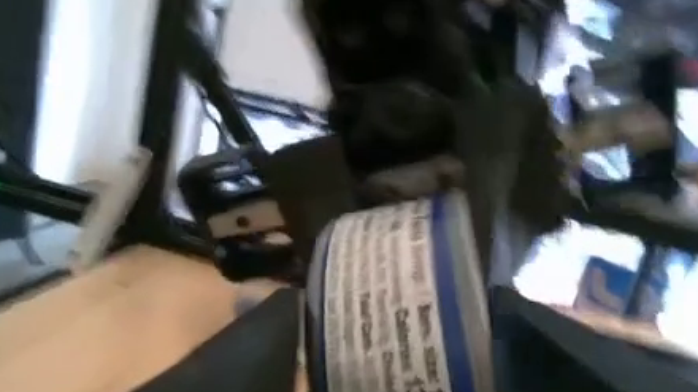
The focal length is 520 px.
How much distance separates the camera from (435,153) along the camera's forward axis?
183 mm

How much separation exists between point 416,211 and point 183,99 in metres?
0.493

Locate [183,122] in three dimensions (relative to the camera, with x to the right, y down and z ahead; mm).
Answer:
(-178, -78, 557)

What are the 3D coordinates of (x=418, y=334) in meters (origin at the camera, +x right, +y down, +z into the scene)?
(0.012, 0.024, 0.089)

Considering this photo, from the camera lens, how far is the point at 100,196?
20.52 inches

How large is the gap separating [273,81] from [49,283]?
294.9 cm

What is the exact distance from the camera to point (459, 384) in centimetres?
8.5

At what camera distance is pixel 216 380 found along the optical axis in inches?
2.56

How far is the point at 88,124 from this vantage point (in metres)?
3.099

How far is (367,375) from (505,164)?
0.286 ft

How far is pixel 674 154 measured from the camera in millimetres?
195

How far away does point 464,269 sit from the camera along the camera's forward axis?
0.306 ft

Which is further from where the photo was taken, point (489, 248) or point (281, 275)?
point (281, 275)

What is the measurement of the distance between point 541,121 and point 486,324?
95 millimetres

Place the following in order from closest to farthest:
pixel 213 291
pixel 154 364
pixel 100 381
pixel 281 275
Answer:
pixel 281 275 → pixel 100 381 → pixel 154 364 → pixel 213 291

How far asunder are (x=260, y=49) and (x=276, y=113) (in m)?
0.397

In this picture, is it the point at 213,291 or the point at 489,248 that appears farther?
the point at 213,291

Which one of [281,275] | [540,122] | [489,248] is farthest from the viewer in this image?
[281,275]

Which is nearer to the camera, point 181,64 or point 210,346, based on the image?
point 210,346

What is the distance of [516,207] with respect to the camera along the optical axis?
0.164 metres

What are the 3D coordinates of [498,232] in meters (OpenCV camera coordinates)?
(0.040, 0.010, 0.138)

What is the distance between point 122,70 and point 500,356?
3.474 metres

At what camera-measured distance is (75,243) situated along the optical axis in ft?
1.618
